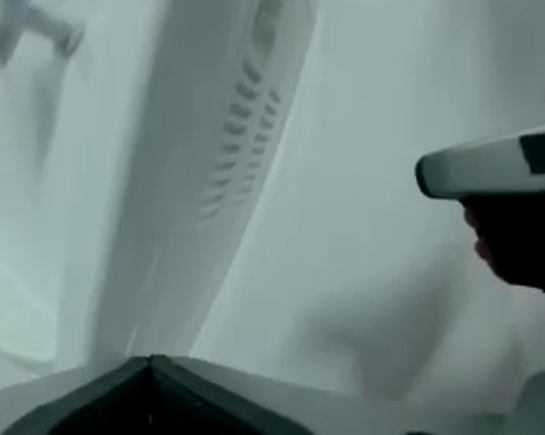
The z-distance from the camera to pixel (351, 49) is 0.318 metres.
From pixel (357, 206) to pixel (243, 322) it is 0.224 metres.
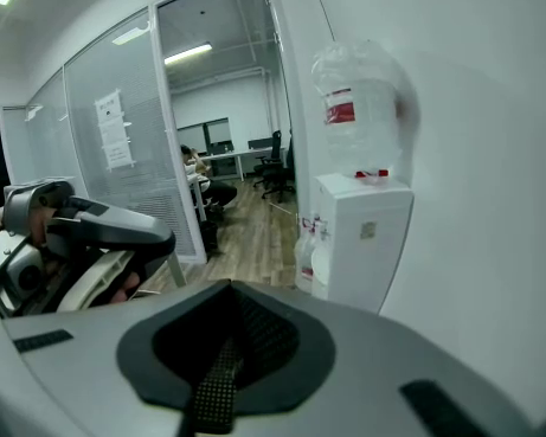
The z-distance from the camera to pixel (77, 222) is 0.096 metres.
From pixel (340, 96) to pixel (290, 256) it is 1.333 metres.
